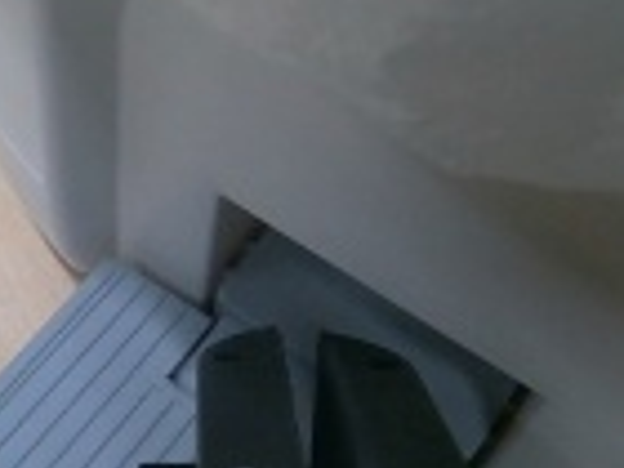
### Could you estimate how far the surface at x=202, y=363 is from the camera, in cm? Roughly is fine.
About 9 centimeters.

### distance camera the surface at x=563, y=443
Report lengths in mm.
Approximately 104 millimeters.

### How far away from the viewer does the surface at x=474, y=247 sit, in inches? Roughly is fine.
4 inches from the camera.

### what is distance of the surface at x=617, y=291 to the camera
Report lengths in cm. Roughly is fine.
Roughly 8 centimeters from the viewpoint.

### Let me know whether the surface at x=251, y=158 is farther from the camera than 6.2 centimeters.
yes

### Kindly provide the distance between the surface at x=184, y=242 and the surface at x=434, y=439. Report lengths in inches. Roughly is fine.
Looks like 2 inches.

